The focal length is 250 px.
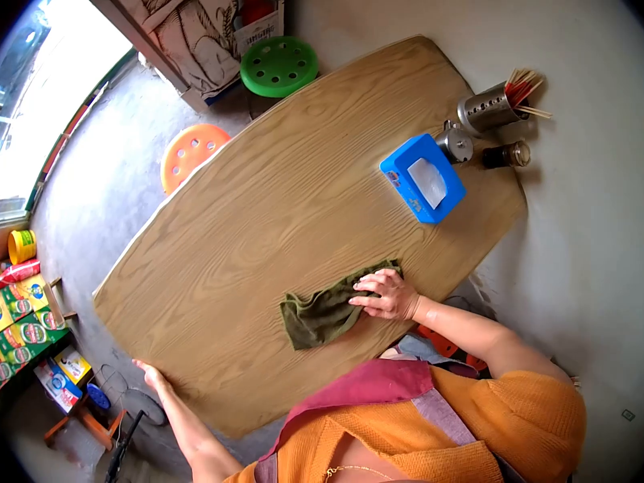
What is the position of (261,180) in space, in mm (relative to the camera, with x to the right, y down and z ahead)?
(-119, -119, 464)

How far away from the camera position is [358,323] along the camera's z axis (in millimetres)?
529

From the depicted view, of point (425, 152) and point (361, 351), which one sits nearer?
point (425, 152)

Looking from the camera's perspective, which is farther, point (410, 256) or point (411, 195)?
point (410, 256)

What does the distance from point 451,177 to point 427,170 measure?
52mm

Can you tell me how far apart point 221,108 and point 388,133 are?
94.9cm

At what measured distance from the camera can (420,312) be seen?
49.1cm

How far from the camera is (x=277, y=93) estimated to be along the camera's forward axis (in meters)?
0.712

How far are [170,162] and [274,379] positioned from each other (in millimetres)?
744

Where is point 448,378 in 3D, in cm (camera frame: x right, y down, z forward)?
(14.7, 16.0, 23.0)

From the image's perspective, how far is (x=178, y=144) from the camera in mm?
693

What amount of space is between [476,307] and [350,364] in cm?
125.6

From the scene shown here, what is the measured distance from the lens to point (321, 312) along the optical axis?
51.2 cm

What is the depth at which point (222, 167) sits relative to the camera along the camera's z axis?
451 mm

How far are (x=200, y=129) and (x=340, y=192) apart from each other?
56.1 centimetres

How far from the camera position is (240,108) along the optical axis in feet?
3.411

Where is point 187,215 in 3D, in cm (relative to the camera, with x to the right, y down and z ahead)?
(-28.0, -5.6, 45.9)

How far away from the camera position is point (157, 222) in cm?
45.4

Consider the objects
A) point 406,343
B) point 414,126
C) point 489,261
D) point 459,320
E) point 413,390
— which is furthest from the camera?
point 489,261

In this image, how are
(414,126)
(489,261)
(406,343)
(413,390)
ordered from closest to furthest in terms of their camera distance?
(413,390) < (414,126) < (406,343) < (489,261)

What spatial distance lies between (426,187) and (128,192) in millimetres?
1405

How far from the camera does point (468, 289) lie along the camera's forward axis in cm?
147.1

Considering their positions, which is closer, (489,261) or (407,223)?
(407,223)
